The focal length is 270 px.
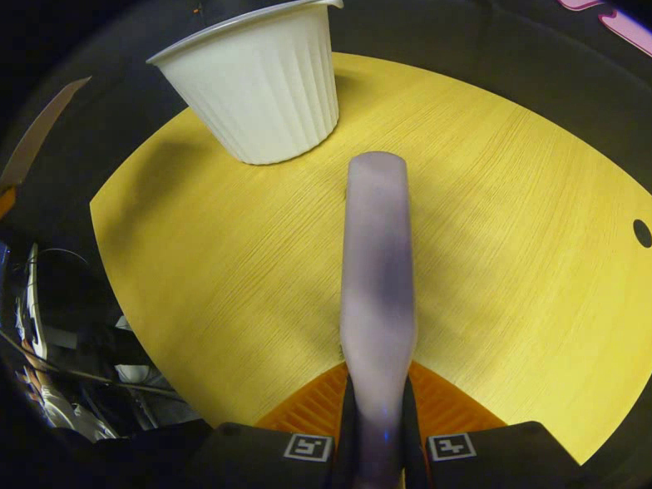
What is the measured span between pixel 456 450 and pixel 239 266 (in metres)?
0.22

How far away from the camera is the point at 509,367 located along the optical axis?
14.7 centimetres

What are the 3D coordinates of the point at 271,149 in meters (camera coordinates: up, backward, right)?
(0.107, -0.247, -0.057)

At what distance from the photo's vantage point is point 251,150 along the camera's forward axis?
249 millimetres

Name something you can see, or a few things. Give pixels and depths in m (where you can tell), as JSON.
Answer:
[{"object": "small broom", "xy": [377, 273]}, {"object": "bin", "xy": [259, 90], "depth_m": 0.176}, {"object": "visible desktop", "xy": [521, 288], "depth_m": 0.169}]

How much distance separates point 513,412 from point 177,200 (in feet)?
1.36

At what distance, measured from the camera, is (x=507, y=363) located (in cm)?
14.9

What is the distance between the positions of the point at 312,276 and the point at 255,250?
60mm

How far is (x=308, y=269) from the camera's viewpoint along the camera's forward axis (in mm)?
213

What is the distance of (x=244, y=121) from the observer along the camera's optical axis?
0.21m

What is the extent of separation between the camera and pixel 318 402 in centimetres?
9.7

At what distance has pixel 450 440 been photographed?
56mm

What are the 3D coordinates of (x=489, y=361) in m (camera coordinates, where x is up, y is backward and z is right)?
(-0.099, -0.154, 0.119)

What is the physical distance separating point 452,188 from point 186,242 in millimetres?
268

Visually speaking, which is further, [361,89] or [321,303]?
[361,89]

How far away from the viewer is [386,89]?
298mm

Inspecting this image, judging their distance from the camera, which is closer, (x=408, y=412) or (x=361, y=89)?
(x=408, y=412)

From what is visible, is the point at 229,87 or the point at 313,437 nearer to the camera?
the point at 313,437
